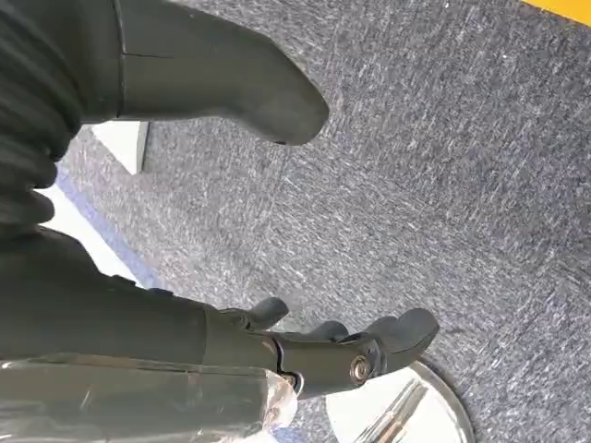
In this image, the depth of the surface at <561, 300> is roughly 0.53 m.
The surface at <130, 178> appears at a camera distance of 1.16 m.
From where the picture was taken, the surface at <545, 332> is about 0.56 m away.
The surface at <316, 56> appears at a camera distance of 0.68 m.
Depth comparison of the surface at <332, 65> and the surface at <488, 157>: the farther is the surface at <332, 65>.
